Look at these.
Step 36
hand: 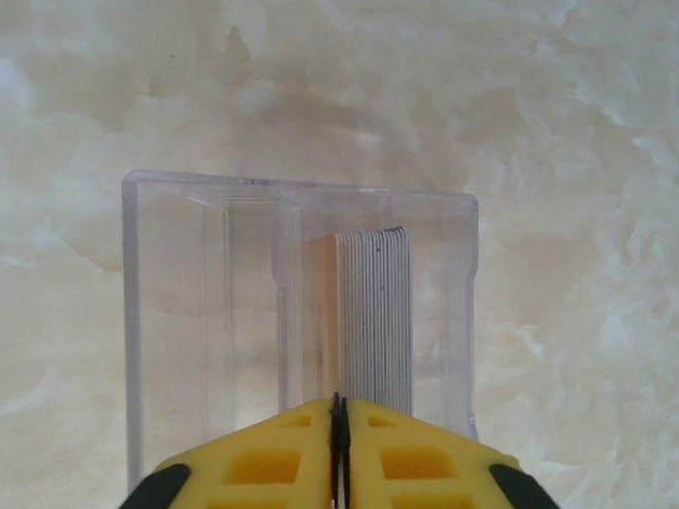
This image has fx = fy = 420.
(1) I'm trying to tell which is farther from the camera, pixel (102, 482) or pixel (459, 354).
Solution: Comparing how far pixel (102, 482) and pixel (459, 354) are from the camera, the farther is pixel (459, 354).
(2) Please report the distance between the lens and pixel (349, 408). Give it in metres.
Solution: Measured from the camera, pixel (349, 408) is 0.083 m away.
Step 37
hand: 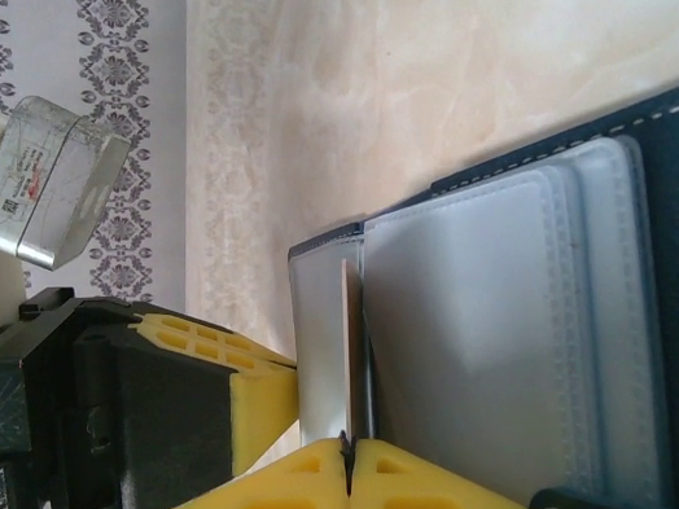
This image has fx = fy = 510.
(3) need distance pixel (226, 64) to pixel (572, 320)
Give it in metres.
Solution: distance from pixel (226, 64) to pixel (572, 320) is roughly 0.312 m
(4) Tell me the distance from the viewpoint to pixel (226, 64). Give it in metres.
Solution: The camera depth at pixel (226, 64) is 0.334 m.
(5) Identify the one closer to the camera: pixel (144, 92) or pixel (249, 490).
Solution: Comparing how far pixel (144, 92) and pixel (249, 490) are from the camera, the nearer is pixel (249, 490).
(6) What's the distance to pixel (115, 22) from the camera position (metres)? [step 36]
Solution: Measured from the camera, pixel (115, 22) is 0.148 m away.
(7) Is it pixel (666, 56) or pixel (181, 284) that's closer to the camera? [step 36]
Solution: Looking at pixel (666, 56) and pixel (181, 284), what sits nearer the lens is pixel (181, 284).
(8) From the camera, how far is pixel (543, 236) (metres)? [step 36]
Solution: Pixel (543, 236) appears at a camera distance of 0.197 m.
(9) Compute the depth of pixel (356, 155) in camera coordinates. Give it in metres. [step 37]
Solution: The z-distance from the camera to pixel (356, 155) is 0.150 m.
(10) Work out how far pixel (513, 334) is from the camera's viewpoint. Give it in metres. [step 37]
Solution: The z-distance from the camera to pixel (513, 334) is 0.084 m.
